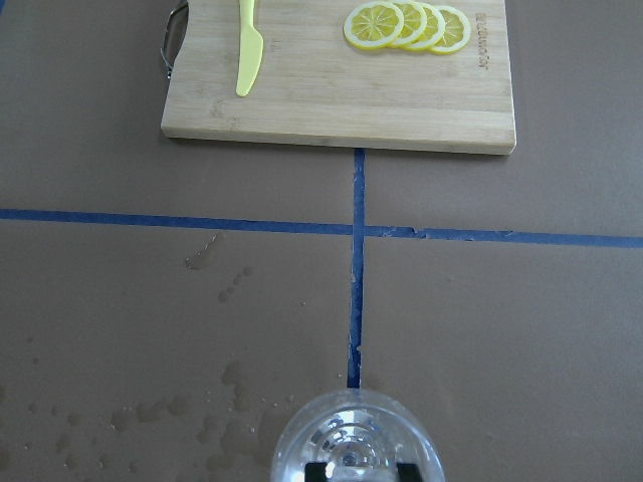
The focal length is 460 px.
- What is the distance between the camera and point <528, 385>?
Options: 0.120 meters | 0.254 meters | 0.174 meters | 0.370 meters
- 0.370 meters
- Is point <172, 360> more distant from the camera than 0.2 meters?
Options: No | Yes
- Yes
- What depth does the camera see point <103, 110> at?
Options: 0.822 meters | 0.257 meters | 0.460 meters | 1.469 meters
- 0.460 meters
